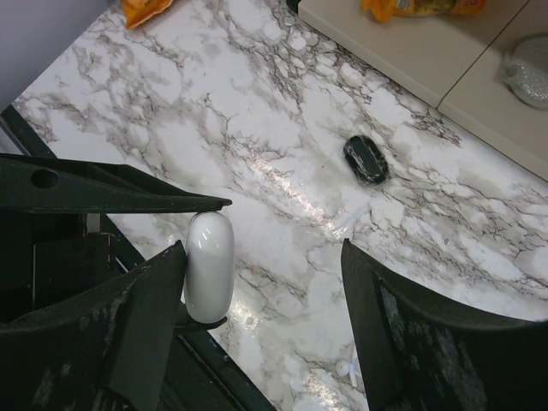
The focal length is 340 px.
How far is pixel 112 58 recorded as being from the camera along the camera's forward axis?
517 mm

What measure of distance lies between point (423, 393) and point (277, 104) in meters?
0.428

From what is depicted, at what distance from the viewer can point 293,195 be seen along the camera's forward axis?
1.404 ft

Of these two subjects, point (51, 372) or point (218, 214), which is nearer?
point (51, 372)

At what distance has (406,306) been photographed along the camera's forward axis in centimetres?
7.8

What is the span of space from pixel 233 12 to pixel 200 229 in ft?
1.511

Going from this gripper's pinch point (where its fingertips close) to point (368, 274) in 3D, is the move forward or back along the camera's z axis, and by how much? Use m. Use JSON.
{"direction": "back", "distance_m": 0.046}

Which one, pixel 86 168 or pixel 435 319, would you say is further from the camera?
pixel 86 168

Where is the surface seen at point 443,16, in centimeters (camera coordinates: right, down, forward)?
(21.0, -23.9, 41.6)

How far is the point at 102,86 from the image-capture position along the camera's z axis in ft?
1.672

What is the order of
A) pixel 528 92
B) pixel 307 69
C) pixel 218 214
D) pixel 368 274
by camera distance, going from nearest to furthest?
1. pixel 368 274
2. pixel 218 214
3. pixel 528 92
4. pixel 307 69

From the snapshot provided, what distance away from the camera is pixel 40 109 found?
52.0 centimetres

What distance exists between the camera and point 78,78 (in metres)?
0.520

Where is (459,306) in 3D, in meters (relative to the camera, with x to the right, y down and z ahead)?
(0.044, 0.024, 0.080)

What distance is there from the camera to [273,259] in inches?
16.36

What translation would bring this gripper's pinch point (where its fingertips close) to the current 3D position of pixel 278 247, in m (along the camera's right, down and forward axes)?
(0.009, 0.031, 0.269)

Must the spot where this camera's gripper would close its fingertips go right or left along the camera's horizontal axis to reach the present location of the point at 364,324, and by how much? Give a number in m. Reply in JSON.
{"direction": "right", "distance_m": 0.034}

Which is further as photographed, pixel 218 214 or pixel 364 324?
pixel 218 214

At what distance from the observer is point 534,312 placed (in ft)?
1.180

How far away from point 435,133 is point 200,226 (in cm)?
36.5

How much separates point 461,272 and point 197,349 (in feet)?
1.062

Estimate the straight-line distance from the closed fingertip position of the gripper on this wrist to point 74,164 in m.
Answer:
0.110

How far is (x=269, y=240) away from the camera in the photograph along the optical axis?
422 millimetres

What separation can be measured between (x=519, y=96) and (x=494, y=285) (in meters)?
0.215

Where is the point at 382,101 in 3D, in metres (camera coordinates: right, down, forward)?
(0.138, -0.137, 0.435)

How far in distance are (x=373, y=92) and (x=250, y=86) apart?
6.59 inches

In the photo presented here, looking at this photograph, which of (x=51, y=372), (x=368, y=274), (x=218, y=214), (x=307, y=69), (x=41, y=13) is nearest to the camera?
(x=51, y=372)
